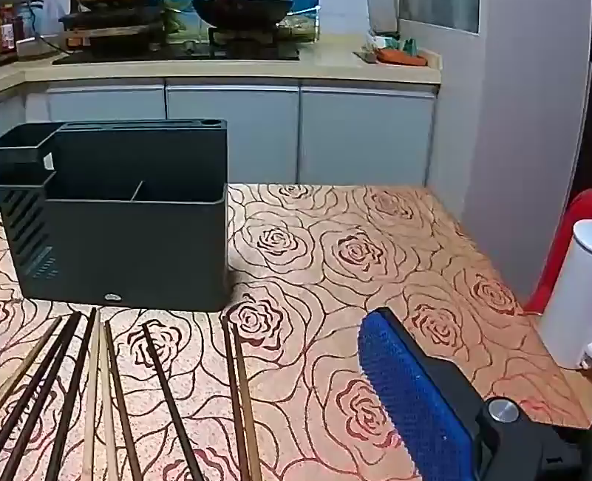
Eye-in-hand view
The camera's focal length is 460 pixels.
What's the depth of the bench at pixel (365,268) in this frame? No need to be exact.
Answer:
502 mm
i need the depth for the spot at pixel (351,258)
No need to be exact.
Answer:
518 mm
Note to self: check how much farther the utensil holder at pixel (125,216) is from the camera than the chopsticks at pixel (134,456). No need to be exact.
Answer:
92 mm
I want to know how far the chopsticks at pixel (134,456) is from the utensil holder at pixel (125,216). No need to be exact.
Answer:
194 mm
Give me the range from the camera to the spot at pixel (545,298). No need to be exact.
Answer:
880 mm
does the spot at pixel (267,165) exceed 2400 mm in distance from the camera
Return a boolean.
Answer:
false
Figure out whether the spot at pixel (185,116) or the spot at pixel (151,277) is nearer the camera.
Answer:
the spot at pixel (151,277)
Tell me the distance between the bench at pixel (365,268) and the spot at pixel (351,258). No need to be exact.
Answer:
24 mm
